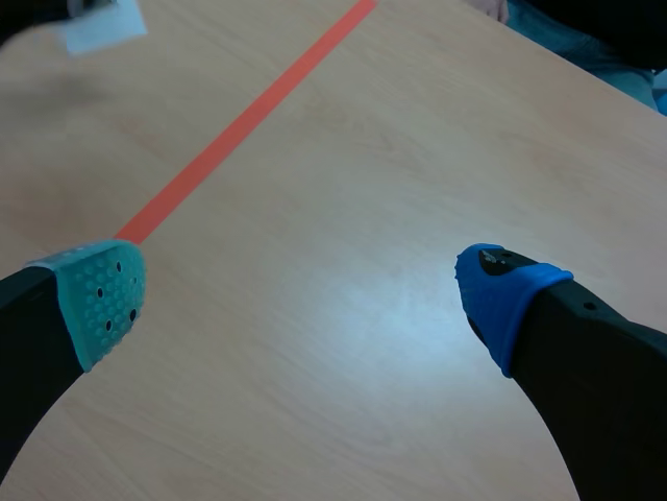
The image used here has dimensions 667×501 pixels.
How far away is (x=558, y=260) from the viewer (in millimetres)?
391

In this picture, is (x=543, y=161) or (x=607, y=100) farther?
(x=607, y=100)

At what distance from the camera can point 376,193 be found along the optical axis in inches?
15.00

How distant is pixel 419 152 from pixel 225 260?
0.219m

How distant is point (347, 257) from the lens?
348 mm

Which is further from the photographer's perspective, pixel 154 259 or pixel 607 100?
pixel 607 100

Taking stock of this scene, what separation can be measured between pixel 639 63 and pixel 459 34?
537mm

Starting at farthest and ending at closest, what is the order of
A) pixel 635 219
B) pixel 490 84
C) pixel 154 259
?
pixel 490 84 > pixel 635 219 > pixel 154 259

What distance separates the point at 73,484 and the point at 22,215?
0.198m

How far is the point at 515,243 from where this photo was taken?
38.8cm

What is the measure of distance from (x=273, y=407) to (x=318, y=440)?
1.54 inches

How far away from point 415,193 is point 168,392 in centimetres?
26.7

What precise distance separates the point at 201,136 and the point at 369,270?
0.195 m

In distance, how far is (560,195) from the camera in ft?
1.399

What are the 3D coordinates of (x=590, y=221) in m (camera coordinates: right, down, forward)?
(0.260, -0.028, 0.419)

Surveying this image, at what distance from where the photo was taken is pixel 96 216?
0.320 meters

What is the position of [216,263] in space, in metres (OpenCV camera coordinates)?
(-0.098, 0.012, 0.323)

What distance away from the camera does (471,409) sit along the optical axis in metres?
0.315

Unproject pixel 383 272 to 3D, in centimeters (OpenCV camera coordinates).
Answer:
(3.6, 2.1, 34.9)

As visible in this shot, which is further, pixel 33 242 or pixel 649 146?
pixel 649 146

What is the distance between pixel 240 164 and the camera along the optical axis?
36.5cm

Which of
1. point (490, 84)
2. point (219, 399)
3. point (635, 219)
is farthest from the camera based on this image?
point (490, 84)

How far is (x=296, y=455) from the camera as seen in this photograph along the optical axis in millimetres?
278
